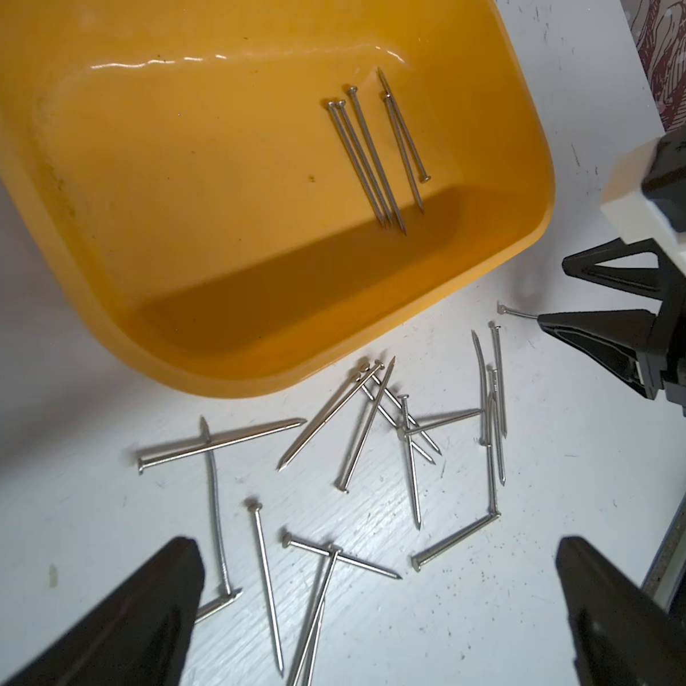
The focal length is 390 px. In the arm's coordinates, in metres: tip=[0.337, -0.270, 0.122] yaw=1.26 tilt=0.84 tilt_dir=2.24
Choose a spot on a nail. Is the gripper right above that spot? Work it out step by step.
Nail: pixel (283, 425)
Spot straight below the gripper: (265, 488)
Error right in the image ≈ 0.006 m
Error up in the image ≈ 0.027 m
Image right, in the arm's axes = (cos(yaw), sin(yaw)) = (cos(1.26), sin(1.26)) = (0.306, 0.952)
Image up, in the arm's axes = (-sin(yaw), cos(yaw)) = (-0.952, 0.306)
Move = error right × image right + error up × image up = 0.006 × (0.306, 0.952) + 0.027 × (-0.952, 0.306) = (-0.024, 0.014) m
Goal = tip + move = (0.337, -0.270) + (-0.024, 0.014) = (0.313, -0.256) m
Distance to move = √((-0.024)² + 0.014²) = 0.028 m
Lined up (within 0.02 m)? 0.028 ≥ 0.02, so no
